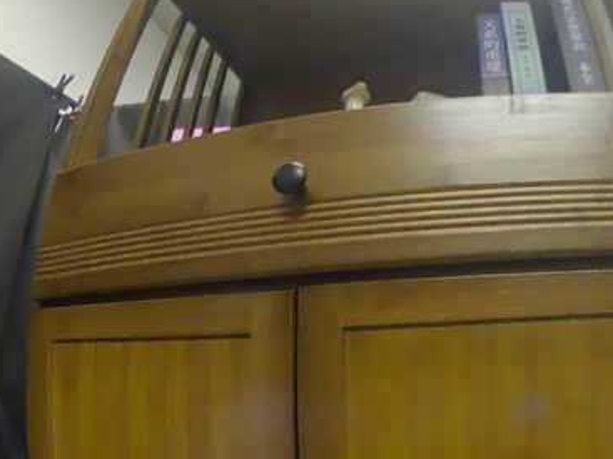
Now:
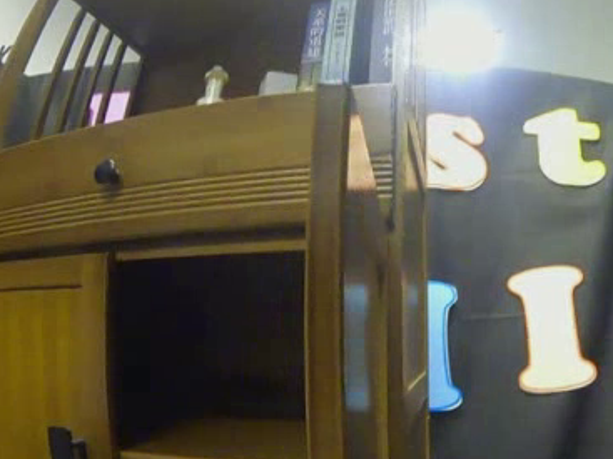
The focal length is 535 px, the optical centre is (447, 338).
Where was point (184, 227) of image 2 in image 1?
[421, 254]
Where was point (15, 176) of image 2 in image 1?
[134, 185]
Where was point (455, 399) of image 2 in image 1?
hidden
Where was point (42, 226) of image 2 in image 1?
[184, 249]
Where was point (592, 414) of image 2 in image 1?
out of view
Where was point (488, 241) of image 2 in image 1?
out of view
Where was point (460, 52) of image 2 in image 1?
hidden
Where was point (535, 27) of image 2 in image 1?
out of view
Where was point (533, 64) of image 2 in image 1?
out of view
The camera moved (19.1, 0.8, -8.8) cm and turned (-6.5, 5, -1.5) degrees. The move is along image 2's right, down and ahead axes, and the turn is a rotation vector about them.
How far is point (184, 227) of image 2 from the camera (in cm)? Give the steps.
In image 1: (421, 254)
Lens distortion: too large to triangulate
Depth by eye ≈ 43.4 cm
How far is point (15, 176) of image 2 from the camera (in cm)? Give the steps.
In image 1: (134, 185)
Lens distortion: too large to triangulate
Depth by eye ≈ 44.0 cm
